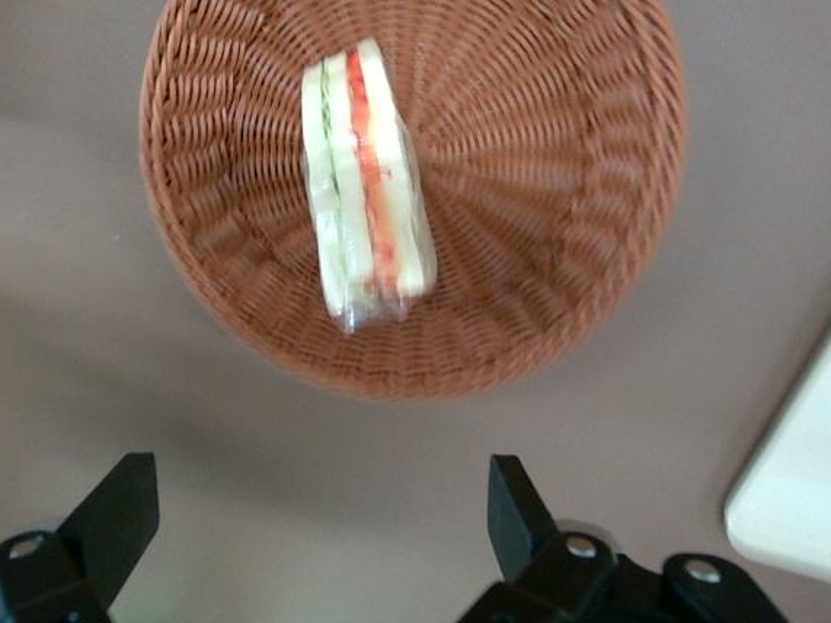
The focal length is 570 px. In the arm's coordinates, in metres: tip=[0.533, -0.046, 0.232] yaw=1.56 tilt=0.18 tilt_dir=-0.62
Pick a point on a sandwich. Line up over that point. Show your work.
Sandwich: pixel (366, 187)
Spot straight below the gripper: (366, 320)
Offset right in the image ≈ -0.002 m
Offset up in the image ≈ 0.061 m
Image right, in the arm's axes = (cos(yaw), sin(yaw)) = (cos(1.56), sin(1.56)) = (0.011, 1.000)
Image up, in the arm's axes = (-sin(yaw), cos(yaw)) = (-1.000, 0.011)
Move = offset right × image right + offset up × image up = -0.002 × (0.011, 1.000) + 0.061 × (-1.000, 0.011) = (-0.061, -0.001) m
Goal = tip + move = (0.533, -0.046) + (-0.061, -0.001) = (0.472, -0.047) m
Distance to move = √((-0.061)² + (-0.001)²) = 0.061 m
Lined up already (within 0.02 m)? 0.061 ≥ 0.02, so no
